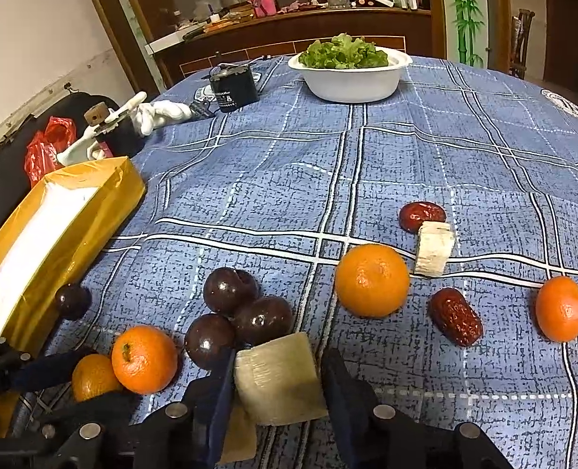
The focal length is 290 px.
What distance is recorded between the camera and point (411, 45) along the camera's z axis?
2.675 feet

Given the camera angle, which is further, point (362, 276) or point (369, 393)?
point (362, 276)

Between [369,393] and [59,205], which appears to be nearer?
[369,393]

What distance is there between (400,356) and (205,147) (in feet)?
0.897

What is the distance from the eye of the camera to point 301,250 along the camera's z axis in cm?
17.1

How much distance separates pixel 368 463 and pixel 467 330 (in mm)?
83

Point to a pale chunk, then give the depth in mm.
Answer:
[281, 379], 95 mm

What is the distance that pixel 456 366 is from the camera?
111 mm

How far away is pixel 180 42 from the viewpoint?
1.013 metres

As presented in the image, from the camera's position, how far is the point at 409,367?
11.6 centimetres

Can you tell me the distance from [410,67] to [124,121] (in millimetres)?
423

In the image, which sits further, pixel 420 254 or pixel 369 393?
pixel 420 254

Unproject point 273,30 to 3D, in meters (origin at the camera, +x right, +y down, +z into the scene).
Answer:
(-0.047, -0.779, 0.909)

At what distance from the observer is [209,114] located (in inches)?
13.86

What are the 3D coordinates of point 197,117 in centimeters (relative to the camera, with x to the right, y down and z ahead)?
(-11.9, -16.0, 35.8)

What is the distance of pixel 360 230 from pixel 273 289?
2.53 inches

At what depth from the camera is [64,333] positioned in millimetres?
167

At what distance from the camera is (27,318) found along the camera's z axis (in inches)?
5.92

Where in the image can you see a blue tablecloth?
[424,161]
